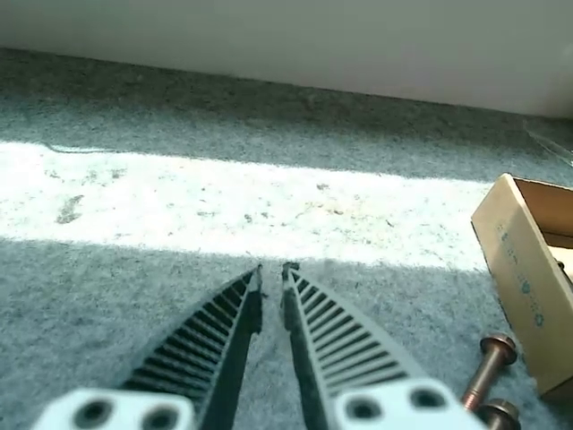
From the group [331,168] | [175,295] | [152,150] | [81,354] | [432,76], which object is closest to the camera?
[81,354]

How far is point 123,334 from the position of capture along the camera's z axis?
214 millimetres

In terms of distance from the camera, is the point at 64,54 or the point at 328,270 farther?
the point at 64,54

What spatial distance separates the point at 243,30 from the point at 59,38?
179mm

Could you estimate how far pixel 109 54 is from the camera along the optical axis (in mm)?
411

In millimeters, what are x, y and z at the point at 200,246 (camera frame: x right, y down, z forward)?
(-56, 21, 265)

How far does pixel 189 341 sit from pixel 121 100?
0.327 metres

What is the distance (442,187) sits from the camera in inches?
14.51

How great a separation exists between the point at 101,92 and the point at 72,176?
0.389 feet

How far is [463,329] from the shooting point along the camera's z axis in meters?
0.260

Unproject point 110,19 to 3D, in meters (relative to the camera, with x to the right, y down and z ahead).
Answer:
(-0.169, -0.188, 0.389)

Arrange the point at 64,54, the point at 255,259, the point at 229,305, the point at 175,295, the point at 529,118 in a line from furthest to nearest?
the point at 529,118
the point at 64,54
the point at 255,259
the point at 175,295
the point at 229,305

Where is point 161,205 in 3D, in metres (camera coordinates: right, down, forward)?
(-0.088, -0.007, 0.285)

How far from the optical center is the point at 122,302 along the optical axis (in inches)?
8.92

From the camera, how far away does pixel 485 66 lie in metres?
0.470

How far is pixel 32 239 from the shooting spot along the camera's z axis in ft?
0.803

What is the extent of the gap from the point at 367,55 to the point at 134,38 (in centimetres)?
24.4

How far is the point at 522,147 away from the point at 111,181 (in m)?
0.428

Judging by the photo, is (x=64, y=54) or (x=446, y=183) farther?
(x=64, y=54)

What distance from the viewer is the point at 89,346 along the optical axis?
20.6cm

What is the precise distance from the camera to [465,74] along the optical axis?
47.5cm

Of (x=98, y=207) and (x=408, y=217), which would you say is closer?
(x=98, y=207)

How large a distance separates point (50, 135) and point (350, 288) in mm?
255
